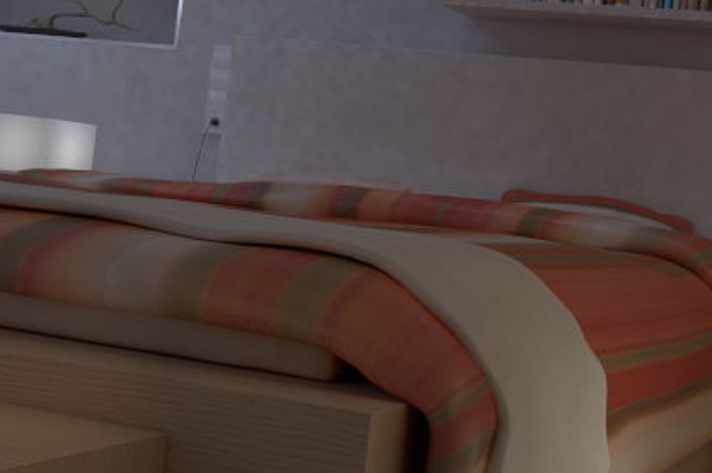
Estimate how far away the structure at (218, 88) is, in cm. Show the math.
Edge pixels: (223, 44), (212, 132)
Actual span: about 28.9 cm
Span in pixels = sqrt((223 - 212)^2 + (132 - 44)^2) = 89 px
Focal length: about 1510 px
Depth = focal length * actual span / span in pixels = 1510 * 28.9 / 89 = 490.3 cm
